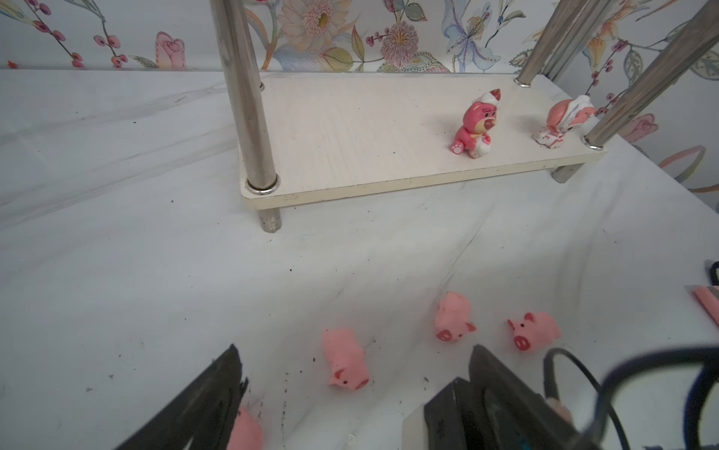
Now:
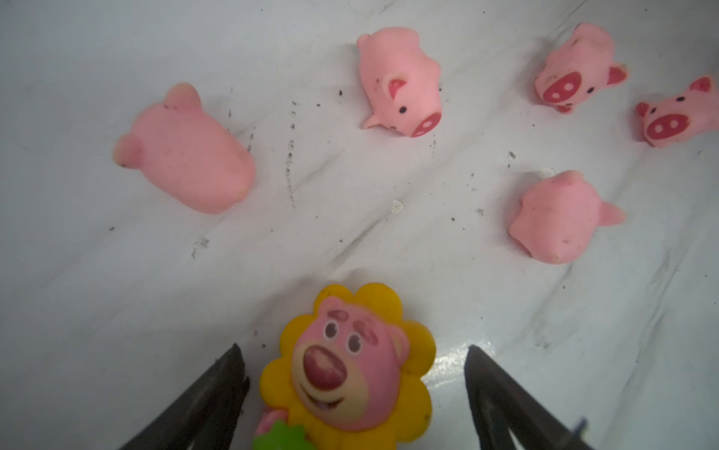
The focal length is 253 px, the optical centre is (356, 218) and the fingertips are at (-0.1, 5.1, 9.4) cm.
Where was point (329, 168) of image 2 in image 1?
[308, 418]
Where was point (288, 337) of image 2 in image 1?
out of view
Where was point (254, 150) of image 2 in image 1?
[262, 414]
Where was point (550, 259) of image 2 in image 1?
out of view
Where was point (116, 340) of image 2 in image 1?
out of view
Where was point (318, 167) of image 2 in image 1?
[301, 418]
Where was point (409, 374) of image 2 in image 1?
out of view
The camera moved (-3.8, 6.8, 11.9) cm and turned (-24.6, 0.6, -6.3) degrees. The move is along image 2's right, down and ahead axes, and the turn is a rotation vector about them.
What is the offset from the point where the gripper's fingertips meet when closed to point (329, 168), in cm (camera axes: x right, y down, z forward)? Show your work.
Match in image 1: (308, 418)
Lens distortion: small, but non-square pixels can throw off triangulation
Depth ≈ 12.0 cm
Right of the camera ≈ -1.3 cm
Down from the camera ≈ -2.2 cm
From the fingertips = (right, down, depth) - fingertips = (-1.3, -2.2, 12.0) - (-0.1, 5.1, 9.4) = (-1.2, -7.3, 2.6) cm
Would the fingertips close on that exact spot? no
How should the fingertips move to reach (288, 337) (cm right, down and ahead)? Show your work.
Match in image 1: out of view, so can't triangulate
Depth ≈ 9.4 cm
Right of the camera ≈ -2.5 cm
Down from the camera ≈ 4.2 cm
From the fingertips = (right, down, depth) - fingertips = (-2.5, 4.2, 9.4) - (-0.1, 5.1, 9.4) = (-2.4, -0.9, 0.0) cm
Would the fingertips close on that exact spot? maybe
